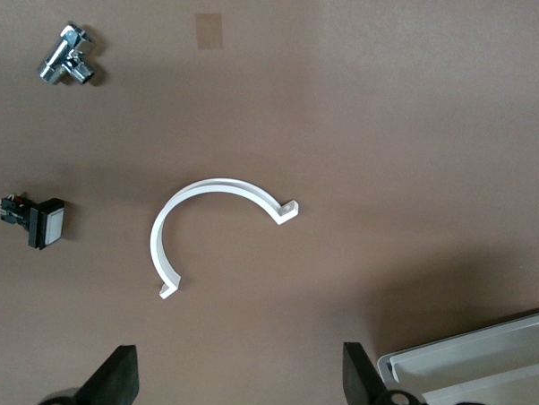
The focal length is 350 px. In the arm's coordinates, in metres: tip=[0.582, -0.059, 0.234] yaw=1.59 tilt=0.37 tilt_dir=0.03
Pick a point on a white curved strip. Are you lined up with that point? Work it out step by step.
White curved strip: at (236, 187)
Going straight down, the gripper lands at: (252, 178)
Error right in the picture ≈ -0.016 m
Error up in the picture ≈ -0.005 m
Picture right, in the arm's axes = (cos(yaw), sin(yaw)) = (cos(1.59), sin(1.59)) = (-0.019, 1.000)
Picture up, in the arm's axes = (-sin(yaw), cos(yaw)) = (-1.000, -0.019)
Move = error right · picture right + error up · picture up = -0.016 · (-0.019, 1.000) + (-0.005) · (-1.000, -0.019) = (0.005, -0.016) m
Target = tip + move = (0.582, -0.059) + (0.005, -0.016) = (0.587, -0.075) m
Length of the move = √(0.005² + (-0.016)²) = 0.017 m
Lined up (within 0.02 m)? 0.017 < 0.02, so yes
